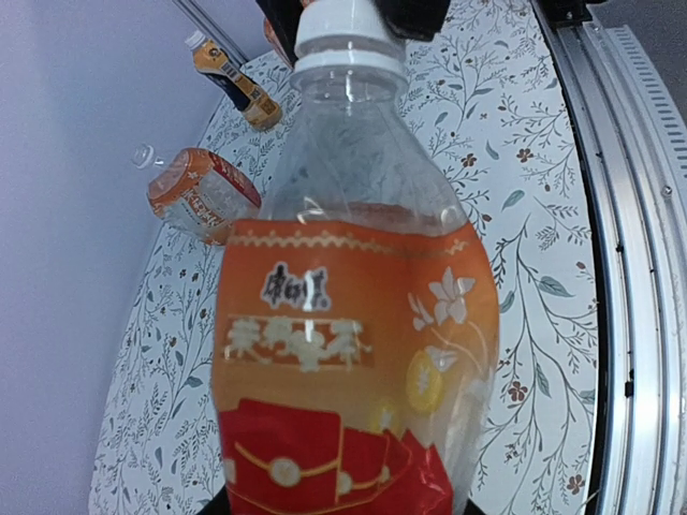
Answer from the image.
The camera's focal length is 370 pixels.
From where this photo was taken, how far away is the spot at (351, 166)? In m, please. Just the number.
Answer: 0.069
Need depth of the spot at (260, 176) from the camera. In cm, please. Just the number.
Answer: 56.2
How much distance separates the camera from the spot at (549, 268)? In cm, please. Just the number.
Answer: 28.5
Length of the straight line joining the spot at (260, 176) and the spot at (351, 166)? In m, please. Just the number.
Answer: 0.521
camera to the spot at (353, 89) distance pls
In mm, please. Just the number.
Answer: 79
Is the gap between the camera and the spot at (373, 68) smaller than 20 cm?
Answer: Yes
